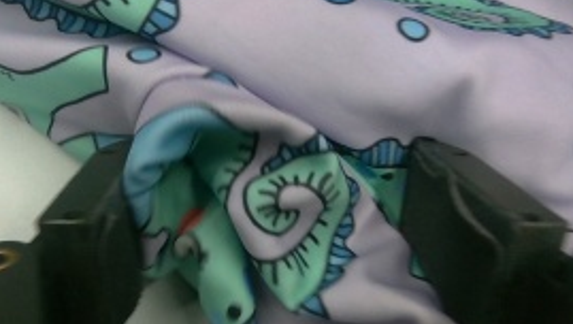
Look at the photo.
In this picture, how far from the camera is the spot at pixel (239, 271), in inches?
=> ~3.6 inches
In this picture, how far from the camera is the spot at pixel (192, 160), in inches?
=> ~3.7 inches
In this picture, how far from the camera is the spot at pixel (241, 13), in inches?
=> ~3.8 inches
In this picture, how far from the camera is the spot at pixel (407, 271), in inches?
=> ~3.6 inches
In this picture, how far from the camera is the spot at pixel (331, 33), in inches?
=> ~3.9 inches
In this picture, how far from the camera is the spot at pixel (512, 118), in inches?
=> ~4.1 inches
